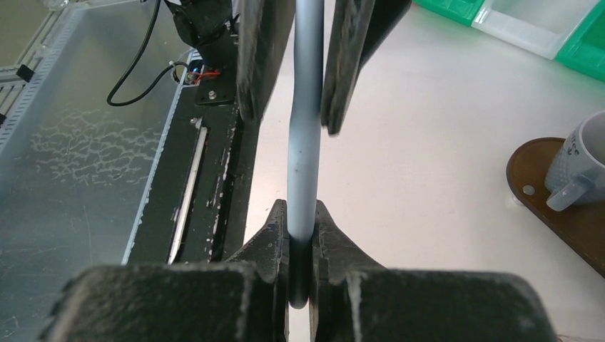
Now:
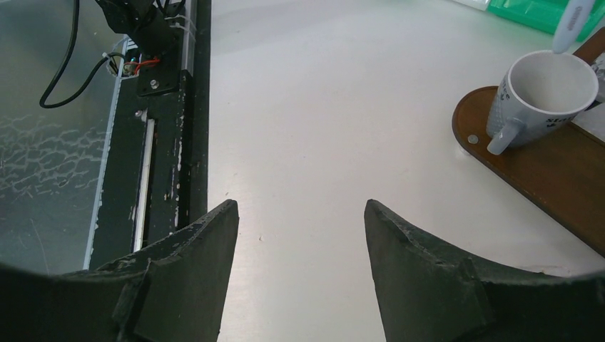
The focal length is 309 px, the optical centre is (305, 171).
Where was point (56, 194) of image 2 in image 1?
[109, 186]
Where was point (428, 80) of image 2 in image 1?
[484, 122]
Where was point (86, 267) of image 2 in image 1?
[126, 260]
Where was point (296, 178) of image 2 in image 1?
[337, 204]
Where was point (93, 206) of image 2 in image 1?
[140, 202]
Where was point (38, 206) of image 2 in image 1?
[92, 194]
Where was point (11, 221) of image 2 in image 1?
[67, 205]
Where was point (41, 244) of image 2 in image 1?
[88, 231]
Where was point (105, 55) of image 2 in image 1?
[171, 63]
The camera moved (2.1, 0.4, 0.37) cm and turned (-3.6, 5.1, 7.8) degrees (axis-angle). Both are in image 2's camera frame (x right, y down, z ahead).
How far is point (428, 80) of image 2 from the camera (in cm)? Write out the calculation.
In image 1: (484, 122)
Lens distortion: small
Corrected for the turn = (484, 122) rotated by (3.6, -5.1, -7.8) degrees = (442, 83)
Parallax in x = 442 - 428 = 14 px
Pixels from centre = 442 - 305 = 137 px
Depth = (focal length * move right - pixels from centre * move ahead) / parallax = (309 * 2.1 - 137 * 0.37) / 14 = (648.9 - 50.69) / 14 = 598.21 / 14 = 42.7 cm
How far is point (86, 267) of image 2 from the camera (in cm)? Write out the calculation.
In image 1: (126, 260)
Lens distortion: small
Corrected for the turn = (126, 260) rotated by (3.6, -5.1, -7.8) degrees = (104, 270)
Parallax in x = 104 - 86 = 18 px
Pixels from centre = 104 - 305 = -201 px
Depth = (focal length * move right - pixels from centre * move ahead) / parallax = (309 * 2.1 - (-201) * 0.37) / 18 = (648.9 - (-74.37)) / 18 = 723.27 / 18 = 40.2 cm
